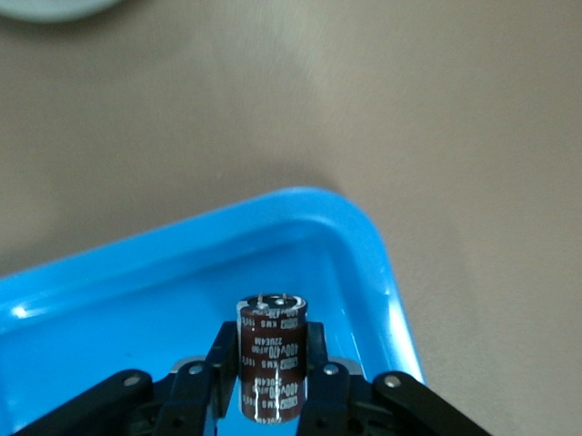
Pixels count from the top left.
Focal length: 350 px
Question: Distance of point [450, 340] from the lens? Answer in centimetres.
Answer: around 18.0 cm

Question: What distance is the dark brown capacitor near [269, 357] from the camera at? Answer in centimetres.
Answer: around 13.6 cm

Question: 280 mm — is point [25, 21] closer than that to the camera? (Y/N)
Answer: Y

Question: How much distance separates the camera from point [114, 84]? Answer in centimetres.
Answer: around 18.6 cm

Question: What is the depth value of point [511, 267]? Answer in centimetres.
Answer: around 17.7 cm

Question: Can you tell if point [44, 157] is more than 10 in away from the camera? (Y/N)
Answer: N

